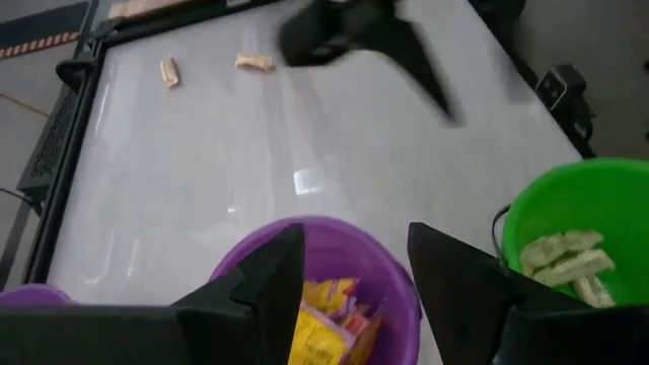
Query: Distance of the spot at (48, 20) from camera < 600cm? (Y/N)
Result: Y.
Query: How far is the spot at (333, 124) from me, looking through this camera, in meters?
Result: Depth: 0.491m.
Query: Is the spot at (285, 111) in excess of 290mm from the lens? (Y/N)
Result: Y.
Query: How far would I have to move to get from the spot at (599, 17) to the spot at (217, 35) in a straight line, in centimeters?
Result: About 185.7cm apart.
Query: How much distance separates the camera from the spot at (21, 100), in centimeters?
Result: 214.2cm.
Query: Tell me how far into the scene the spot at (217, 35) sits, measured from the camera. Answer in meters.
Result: About 0.651m.
